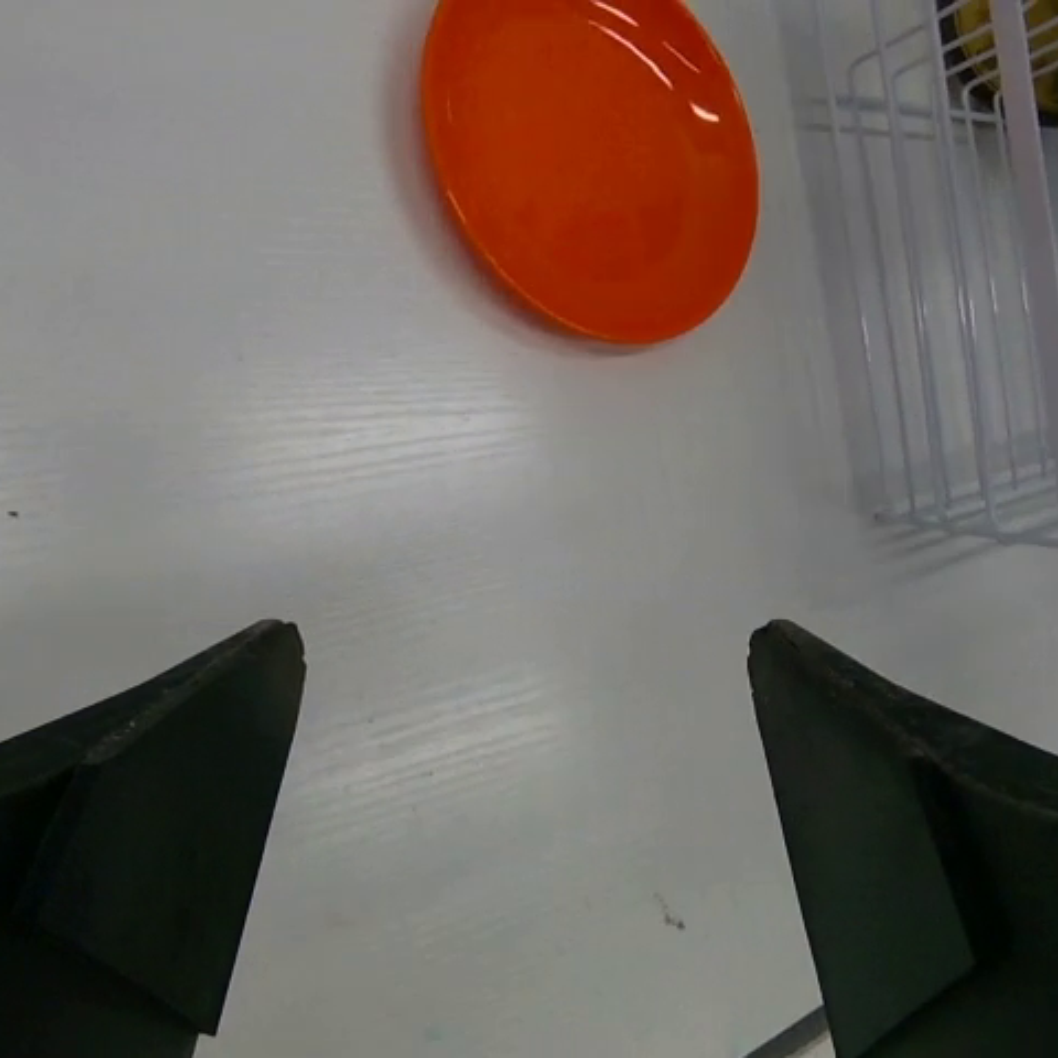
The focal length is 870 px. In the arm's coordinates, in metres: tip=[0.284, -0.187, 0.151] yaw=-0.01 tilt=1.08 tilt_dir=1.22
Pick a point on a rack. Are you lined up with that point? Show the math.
Rack: at (937, 221)
Where the gripper would land if it went straight down: (304, 630)
Offset right in the picture ≈ 0.327 m
Offset up in the picture ≈ 0.210 m
Picture right, in the arm's axes = (cos(yaw), sin(yaw)) = (cos(-0.01), sin(-0.01)) = (1.000, -0.010)
Picture up, in the arm's axes = (-sin(yaw), cos(yaw)) = (0.010, 1.000)
Move = offset right × picture right + offset up × picture up = 0.327 × (1.000, -0.010) + 0.210 × (0.010, 1.000) = (0.329, 0.207) m
Target = tip + move = (0.284, -0.187) + (0.329, 0.207) = (0.613, 0.020) m
Length of the move = √(0.329² + 0.207²) = 0.389 m
Lined up (within 0.02 m)? 0.389 ≥ 0.02, so no
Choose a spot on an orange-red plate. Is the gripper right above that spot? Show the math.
Orange-red plate: at (589, 137)
Where the gripper would land if it went straight down: (304, 630)
Offset right in the picture ≈ 0.101 m
Offset up in the picture ≈ 0.186 m
Picture right, in the arm's axes = (cos(yaw), sin(yaw)) = (cos(-0.01), sin(-0.01)) = (1.000, -0.010)
Picture up, in the arm's axes = (-sin(yaw), cos(yaw)) = (0.010, 1.000)
Move = offset right × picture right + offset up × picture up = 0.101 × (1.000, -0.010) + 0.186 × (0.010, 1.000) = (0.103, 0.185) m
Target = tip + move = (0.284, -0.187) + (0.103, 0.185) = (0.387, -0.002) m
Length of the move = √(0.103² + 0.185²) = 0.212 m
Lined up (within 0.02 m)? 0.212 ≥ 0.02, so no
